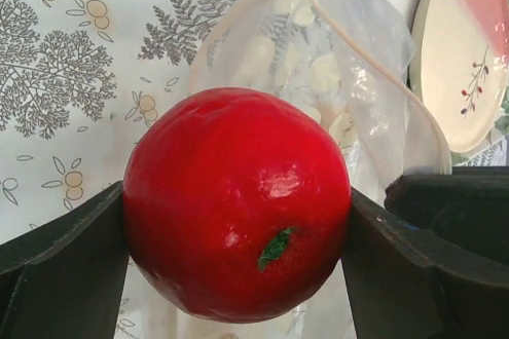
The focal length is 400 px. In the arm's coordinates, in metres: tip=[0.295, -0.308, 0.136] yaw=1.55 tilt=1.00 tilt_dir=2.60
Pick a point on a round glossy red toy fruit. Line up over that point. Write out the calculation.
Round glossy red toy fruit: at (237, 183)
Going straight down, the gripper lands at: (119, 166)
Gap right in the image ≈ -0.026 m, after correcting for the viewing angle (in raw pixels, the point is right of the landing spot)
Gap up in the image ≈ 0.010 m, after correcting for the viewing angle (in raw pixels, the point is below the landing spot)
Image right, in the arm's axes = (cos(yaw), sin(yaw)) = (cos(1.55), sin(1.55)) = (0.021, 1.000)
Image up, in the arm's axes = (-sin(yaw), cos(yaw)) = (-1.000, 0.021)
Move = gap right × image right + gap up × image up = -0.026 × (0.021, 1.000) + 0.010 × (-1.000, 0.021) = (-0.011, -0.026) m
Target = tip + move = (0.295, -0.308) + (-0.011, -0.026) = (0.284, -0.334) m
Distance to move = √((-0.011)² + (-0.026)²) = 0.028 m
Lined up already (within 0.02 m)? 0.028 ≥ 0.02, so no
